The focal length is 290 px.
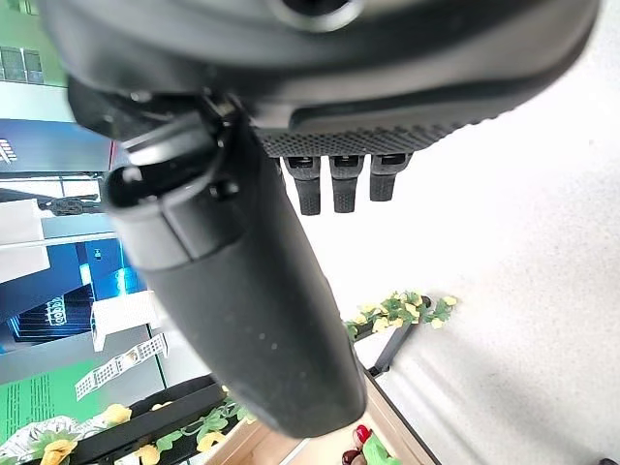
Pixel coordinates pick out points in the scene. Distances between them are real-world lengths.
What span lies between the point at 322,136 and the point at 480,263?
0.703 m

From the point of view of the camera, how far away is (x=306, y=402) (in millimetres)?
82

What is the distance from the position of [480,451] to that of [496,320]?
0.349m

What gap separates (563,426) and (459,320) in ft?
0.888

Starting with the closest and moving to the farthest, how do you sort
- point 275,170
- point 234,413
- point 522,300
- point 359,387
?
point 275,170
point 359,387
point 234,413
point 522,300

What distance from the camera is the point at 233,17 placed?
0.040 meters

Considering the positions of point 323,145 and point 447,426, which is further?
point 447,426

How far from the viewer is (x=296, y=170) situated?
138mm

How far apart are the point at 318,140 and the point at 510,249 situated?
0.679 metres

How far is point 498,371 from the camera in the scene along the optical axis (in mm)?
660

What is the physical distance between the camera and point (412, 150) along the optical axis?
0.279ft

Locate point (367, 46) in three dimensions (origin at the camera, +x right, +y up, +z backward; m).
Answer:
(0.009, 0.030, -0.046)

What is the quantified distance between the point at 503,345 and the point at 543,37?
76.8cm

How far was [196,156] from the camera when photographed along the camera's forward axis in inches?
2.20

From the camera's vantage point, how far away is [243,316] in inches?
2.54

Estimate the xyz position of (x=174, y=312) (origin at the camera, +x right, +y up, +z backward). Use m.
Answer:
(-0.029, -0.016, -0.063)

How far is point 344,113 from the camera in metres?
0.059

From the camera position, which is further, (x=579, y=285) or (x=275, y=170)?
(x=579, y=285)

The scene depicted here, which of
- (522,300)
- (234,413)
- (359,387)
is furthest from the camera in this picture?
(522,300)

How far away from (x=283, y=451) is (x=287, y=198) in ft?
2.128

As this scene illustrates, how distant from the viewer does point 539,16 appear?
43mm

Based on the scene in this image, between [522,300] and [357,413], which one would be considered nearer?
[357,413]

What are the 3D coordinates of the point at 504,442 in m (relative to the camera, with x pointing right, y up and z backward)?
(0.453, -0.470, -0.667)
